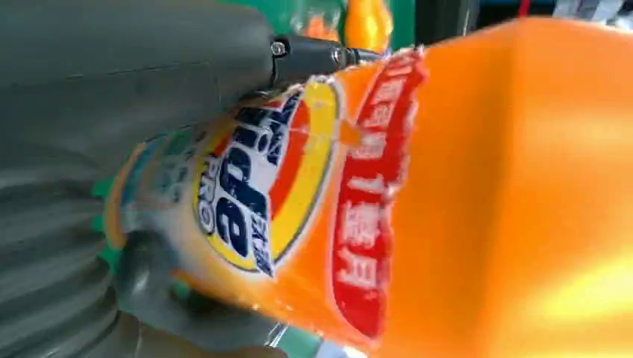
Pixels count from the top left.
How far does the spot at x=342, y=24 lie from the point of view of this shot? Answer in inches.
Roughly 20.3 inches.
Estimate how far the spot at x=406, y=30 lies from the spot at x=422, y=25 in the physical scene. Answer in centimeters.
5.2 centimeters or so.
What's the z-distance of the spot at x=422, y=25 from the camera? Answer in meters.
Its depth is about 0.764 meters.
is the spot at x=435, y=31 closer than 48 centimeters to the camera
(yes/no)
no
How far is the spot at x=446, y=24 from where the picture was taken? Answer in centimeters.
Estimated at 74.4 centimeters.
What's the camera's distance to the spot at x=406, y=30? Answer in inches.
The spot at x=406, y=30 sits about 29.3 inches away.
